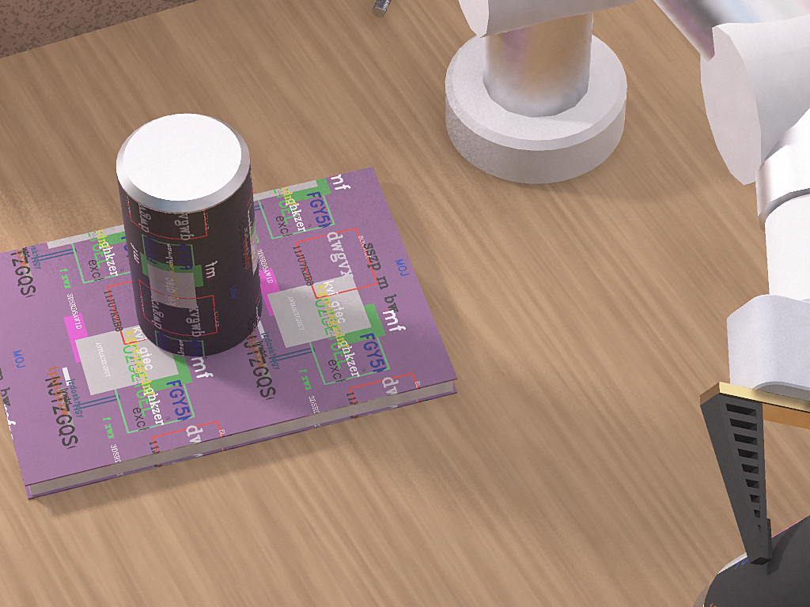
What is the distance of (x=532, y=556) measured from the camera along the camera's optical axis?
1314 millimetres

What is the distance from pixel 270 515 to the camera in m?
1.331

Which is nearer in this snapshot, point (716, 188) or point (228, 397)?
point (228, 397)

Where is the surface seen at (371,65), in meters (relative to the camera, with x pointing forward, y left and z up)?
(1.530, 0.019, 0.137)

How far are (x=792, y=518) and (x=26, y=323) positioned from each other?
0.410m

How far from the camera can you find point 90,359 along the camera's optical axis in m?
1.380

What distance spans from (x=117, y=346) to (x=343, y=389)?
122 millimetres

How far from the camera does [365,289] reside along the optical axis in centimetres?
140.8

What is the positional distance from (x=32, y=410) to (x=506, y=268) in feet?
0.875

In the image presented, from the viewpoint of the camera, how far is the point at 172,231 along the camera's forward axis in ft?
4.257

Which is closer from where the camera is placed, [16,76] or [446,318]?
[446,318]

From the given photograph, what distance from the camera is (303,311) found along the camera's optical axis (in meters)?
1.399

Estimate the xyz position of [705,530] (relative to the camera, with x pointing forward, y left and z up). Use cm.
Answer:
(132.2, -15.0, -11.3)

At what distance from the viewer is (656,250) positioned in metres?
1.439

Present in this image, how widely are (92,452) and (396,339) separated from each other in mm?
169

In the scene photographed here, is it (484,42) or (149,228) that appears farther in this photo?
(484,42)

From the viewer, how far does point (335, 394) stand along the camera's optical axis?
4.472 ft
